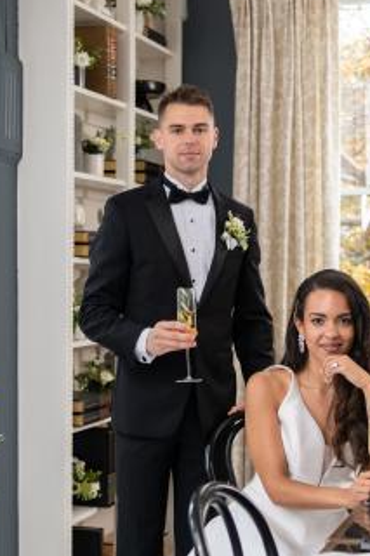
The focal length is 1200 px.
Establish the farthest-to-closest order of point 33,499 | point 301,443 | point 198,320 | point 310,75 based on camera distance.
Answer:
1. point 310,75
2. point 33,499
3. point 198,320
4. point 301,443

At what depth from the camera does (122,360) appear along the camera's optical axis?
11.7 ft

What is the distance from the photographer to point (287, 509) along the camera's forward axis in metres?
2.92

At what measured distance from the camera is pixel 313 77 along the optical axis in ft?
17.2

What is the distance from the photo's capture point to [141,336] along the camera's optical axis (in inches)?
136

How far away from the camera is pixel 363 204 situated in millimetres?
5529

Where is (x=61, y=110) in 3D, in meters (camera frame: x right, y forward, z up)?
(-0.43, 4.27, 0.59)

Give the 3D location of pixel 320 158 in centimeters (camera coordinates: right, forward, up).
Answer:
(59, 523, 52)

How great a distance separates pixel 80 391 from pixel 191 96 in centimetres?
159

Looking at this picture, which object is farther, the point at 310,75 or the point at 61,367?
the point at 310,75

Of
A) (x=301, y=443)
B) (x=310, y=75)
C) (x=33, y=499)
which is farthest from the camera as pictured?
(x=310, y=75)

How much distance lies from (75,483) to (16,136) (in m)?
1.32

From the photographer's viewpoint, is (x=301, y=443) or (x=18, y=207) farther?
(x=18, y=207)

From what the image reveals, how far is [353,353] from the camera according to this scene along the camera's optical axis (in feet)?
10.2

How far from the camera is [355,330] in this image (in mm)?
3076

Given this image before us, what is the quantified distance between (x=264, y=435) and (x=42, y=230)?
65.4 inches

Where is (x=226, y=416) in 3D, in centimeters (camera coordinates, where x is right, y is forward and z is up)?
(12, 354, -41)

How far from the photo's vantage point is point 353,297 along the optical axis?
120 inches

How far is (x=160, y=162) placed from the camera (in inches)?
216

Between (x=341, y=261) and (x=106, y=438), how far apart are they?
152cm

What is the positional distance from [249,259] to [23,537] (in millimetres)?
1352

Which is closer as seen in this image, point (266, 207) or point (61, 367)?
point (61, 367)

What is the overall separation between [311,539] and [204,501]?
84 cm
